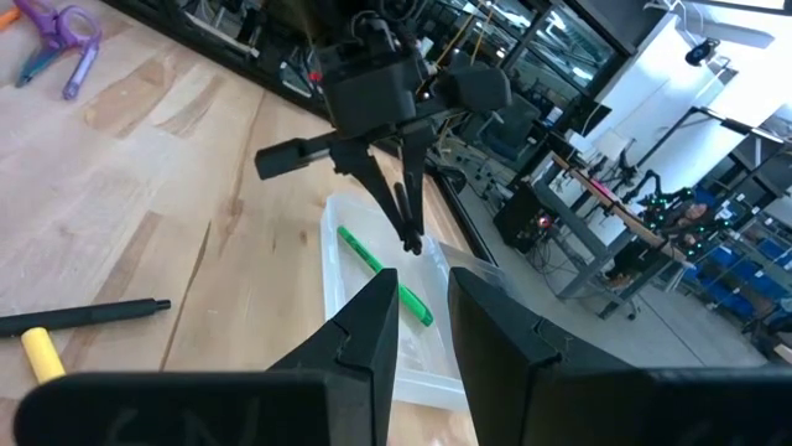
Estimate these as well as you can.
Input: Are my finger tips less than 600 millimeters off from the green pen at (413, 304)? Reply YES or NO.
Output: YES
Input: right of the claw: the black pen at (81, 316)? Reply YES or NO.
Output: NO
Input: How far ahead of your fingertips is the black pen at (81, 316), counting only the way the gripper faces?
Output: Approximately 0.081 meters.
